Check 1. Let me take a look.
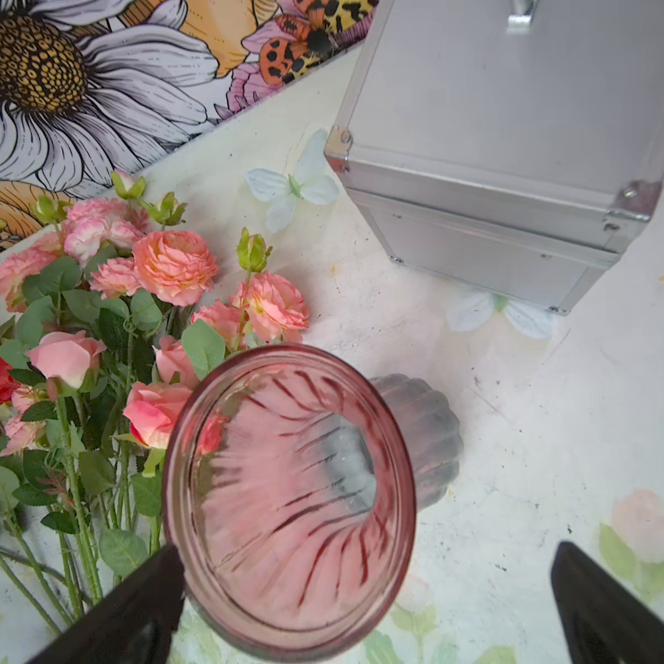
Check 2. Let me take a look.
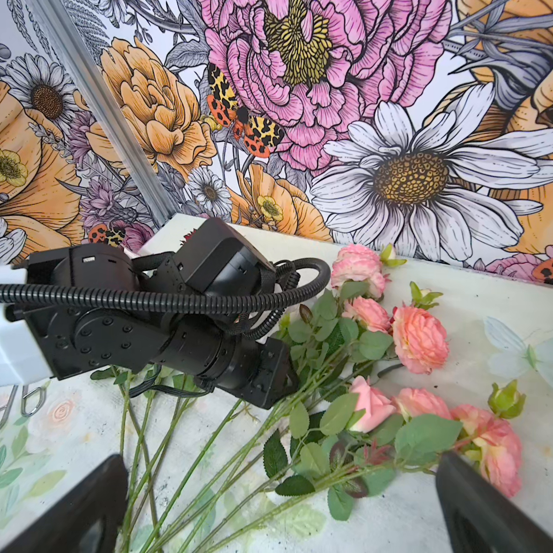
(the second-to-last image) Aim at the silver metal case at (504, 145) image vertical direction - Up
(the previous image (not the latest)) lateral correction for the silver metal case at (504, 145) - Right
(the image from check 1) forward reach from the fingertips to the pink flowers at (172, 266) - 274 millimetres
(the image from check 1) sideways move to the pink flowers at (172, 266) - Left 182 millimetres
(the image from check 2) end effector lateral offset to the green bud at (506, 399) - Right 223 millimetres
